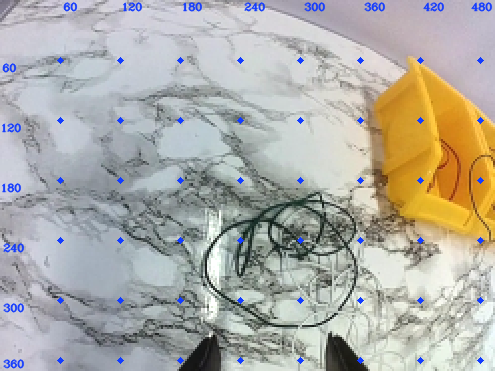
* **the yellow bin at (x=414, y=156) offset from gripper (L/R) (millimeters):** right by 137
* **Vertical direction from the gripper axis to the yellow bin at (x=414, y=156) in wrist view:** up
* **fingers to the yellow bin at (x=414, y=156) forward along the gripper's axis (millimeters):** 178
